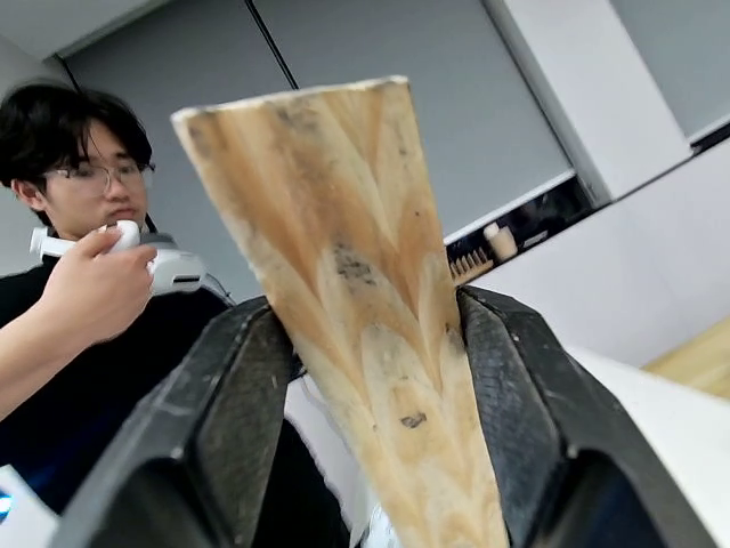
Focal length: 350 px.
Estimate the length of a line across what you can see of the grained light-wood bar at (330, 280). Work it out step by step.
Real span ≈ 11.0 cm
Opposite edges: (287, 92), (383, 506)
Span in the image = √((383 - 287)² + (506 - 92)²) = 425 px
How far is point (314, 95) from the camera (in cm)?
6.6
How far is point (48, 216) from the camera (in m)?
0.615
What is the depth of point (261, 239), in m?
0.075
